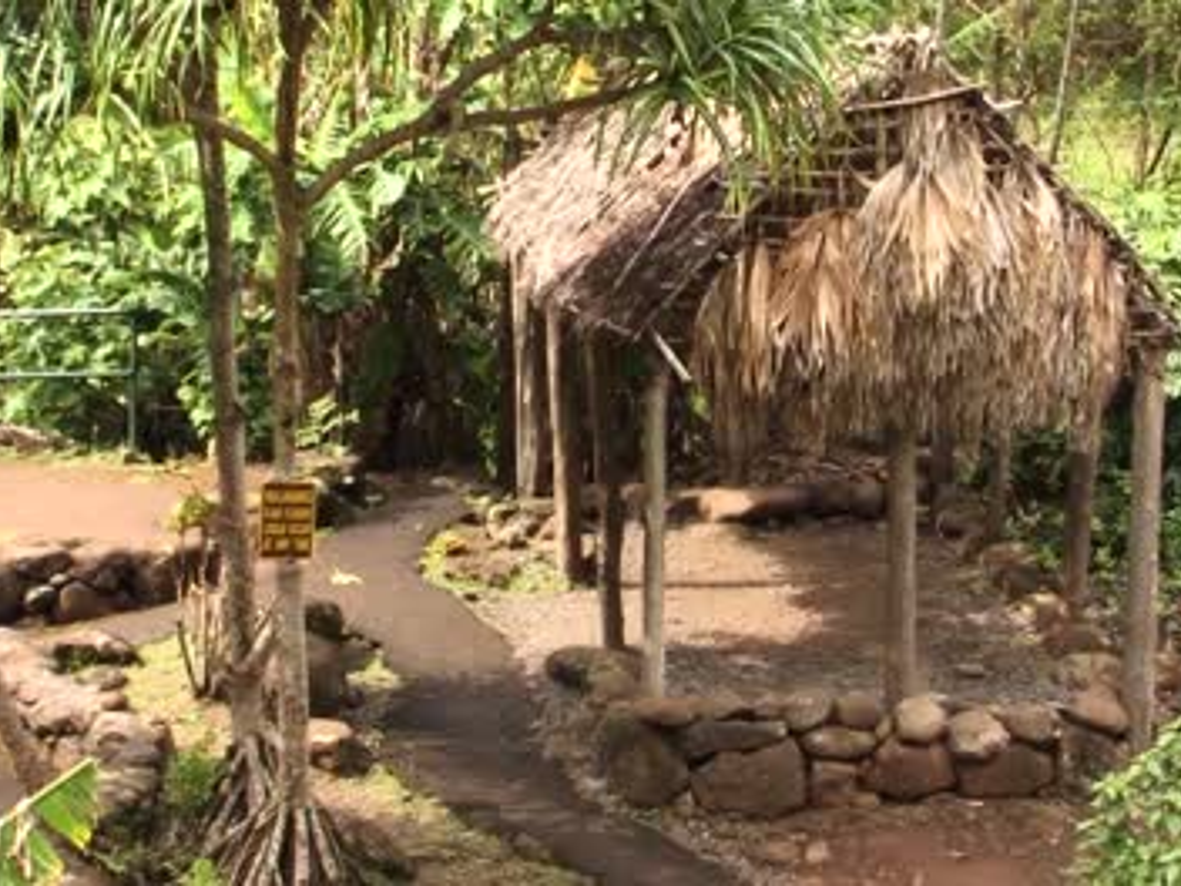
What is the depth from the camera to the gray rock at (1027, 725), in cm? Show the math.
Opposite edges: (996, 715), (1060, 718)
Real span parallel to the image plane ≈ 28.6 cm
Apparent span = √((1060 - 996)² + (718 - 715)²) = 64 px
Focal length ≈ 1820 px
Distance from the camera = focal length × real span / apparent span = 1820 × 28.6 / 64 = 813.3 cm
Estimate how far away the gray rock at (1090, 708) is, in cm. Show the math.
Opposite edges: (1061, 701), (1129, 729)
Real span parallel to the image plane ≈ 33.9 cm
Apparent span = √((1129 - 1061)² + (729 - 701)²) = 74 px
Distance from the camera = focal length × real span / apparent span = 1820 × 33.9 / 74 = 833.8 cm
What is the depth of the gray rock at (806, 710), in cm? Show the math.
Opposite edges: (784, 713), (832, 713)
Real span parallel to the image plane ≈ 20.7 cm
Apparent span = 832 - 784 = 48 px
Distance from the camera = focal length × real span / apparent span = 1820 × 20.7 / 48 = 784.9 cm
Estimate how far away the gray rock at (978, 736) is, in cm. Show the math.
Opposite edges: (946, 734), (1010, 734)
Real span parallel to the image plane ≈ 28.2 cm
Apparent span = 1010 - 946 = 64 px
Distance from the camera = focal length × real span / apparent span = 1820 × 28.2 / 64 = 801.9 cm
